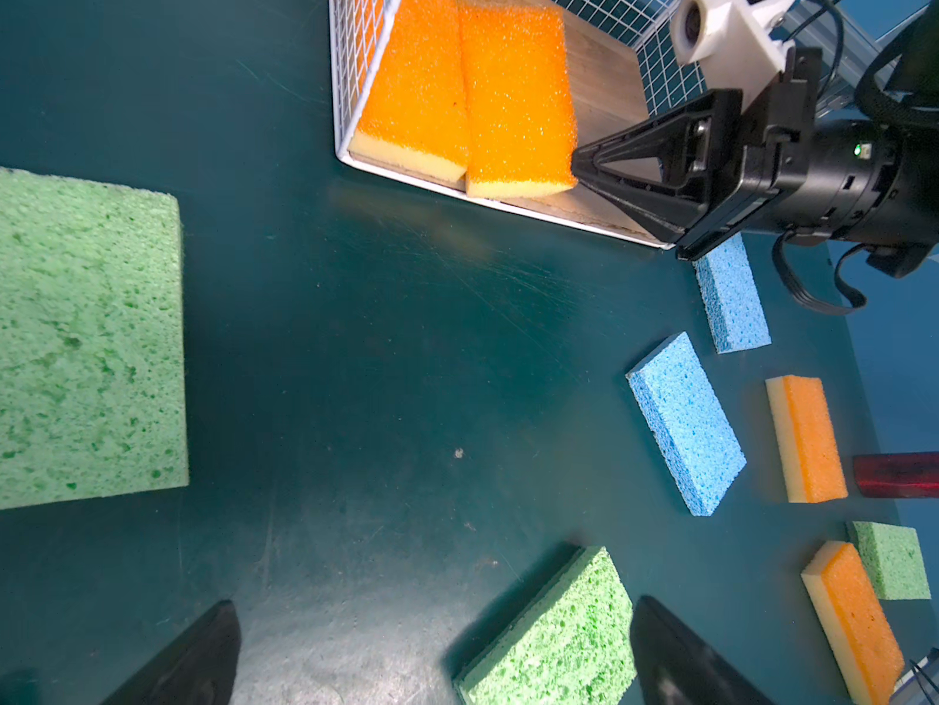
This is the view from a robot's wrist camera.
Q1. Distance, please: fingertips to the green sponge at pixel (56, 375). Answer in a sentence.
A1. Measured from the fingertips, the green sponge at pixel (56, 375) is 15.1 cm away.

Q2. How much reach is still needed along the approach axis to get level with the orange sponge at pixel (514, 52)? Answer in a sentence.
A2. Projected onto the approach axis, the distance from the fingertips to the orange sponge at pixel (514, 52) comes to 25.8 cm.

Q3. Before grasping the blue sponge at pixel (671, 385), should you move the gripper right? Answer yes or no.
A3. yes

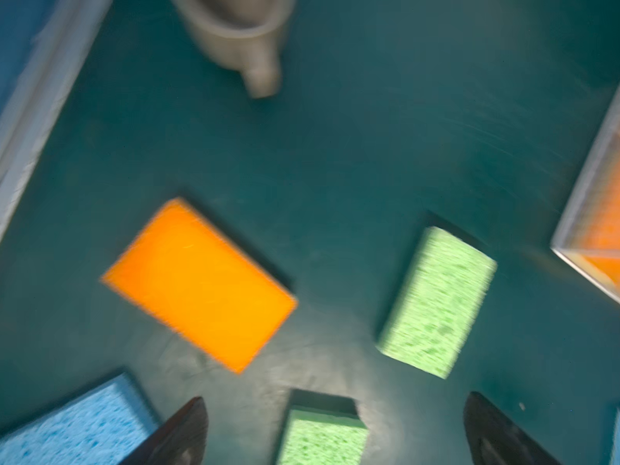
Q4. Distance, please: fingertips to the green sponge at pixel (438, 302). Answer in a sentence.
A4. Measured from the fingertips, the green sponge at pixel (438, 302) is 17.2 cm away.

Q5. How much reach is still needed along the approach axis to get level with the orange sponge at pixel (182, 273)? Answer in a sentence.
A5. Projected onto the approach axis, the distance from the fingertips to the orange sponge at pixel (182, 273) comes to 10.5 cm.

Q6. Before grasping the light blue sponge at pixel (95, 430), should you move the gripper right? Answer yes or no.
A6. no

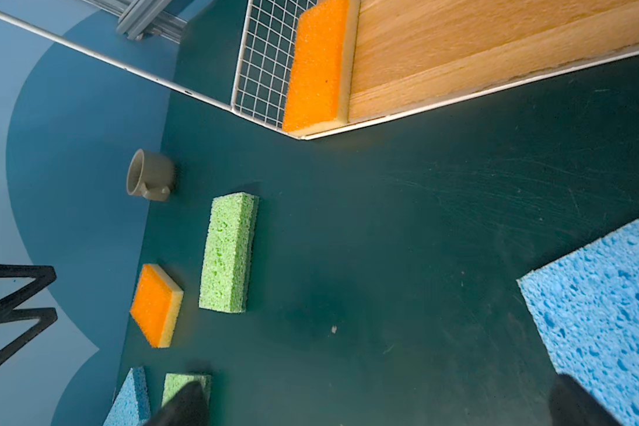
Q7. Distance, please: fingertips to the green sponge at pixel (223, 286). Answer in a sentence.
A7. Measured from the fingertips, the green sponge at pixel (223, 286) is 35.6 cm away.

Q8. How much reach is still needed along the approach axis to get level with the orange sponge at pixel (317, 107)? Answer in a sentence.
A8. Projected onto the approach axis, the distance from the fingertips to the orange sponge at pixel (317, 107) comes to 26.8 cm.

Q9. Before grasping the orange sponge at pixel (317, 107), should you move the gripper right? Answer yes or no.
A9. no

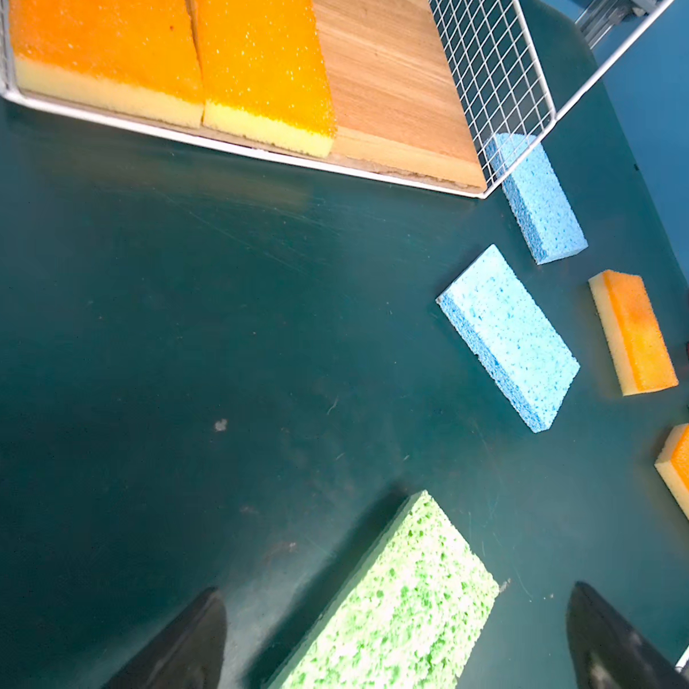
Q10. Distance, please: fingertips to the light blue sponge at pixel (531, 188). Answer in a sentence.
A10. Measured from the fingertips, the light blue sponge at pixel (531, 188) is 35.3 cm away.

